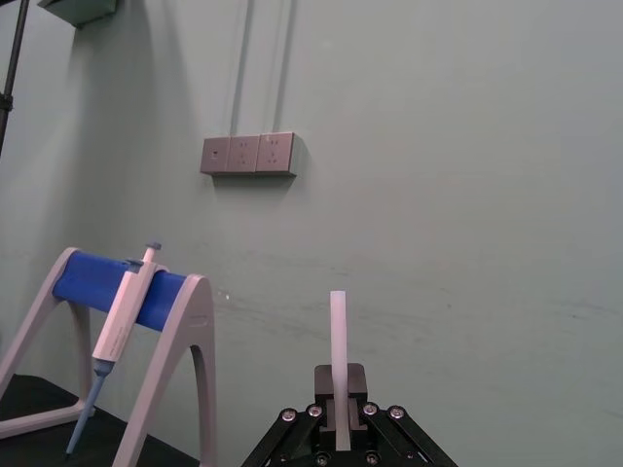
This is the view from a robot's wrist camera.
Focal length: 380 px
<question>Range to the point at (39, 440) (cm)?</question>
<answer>54.1 cm</answer>
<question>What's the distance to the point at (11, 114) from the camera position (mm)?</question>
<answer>1565 mm</answer>
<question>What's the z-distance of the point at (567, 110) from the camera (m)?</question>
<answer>0.612 m</answer>
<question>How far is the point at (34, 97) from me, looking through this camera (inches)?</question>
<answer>58.4 in</answer>
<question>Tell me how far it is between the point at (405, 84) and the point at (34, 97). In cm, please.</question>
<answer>149.0 cm</answer>
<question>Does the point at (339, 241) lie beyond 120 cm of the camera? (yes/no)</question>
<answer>no</answer>
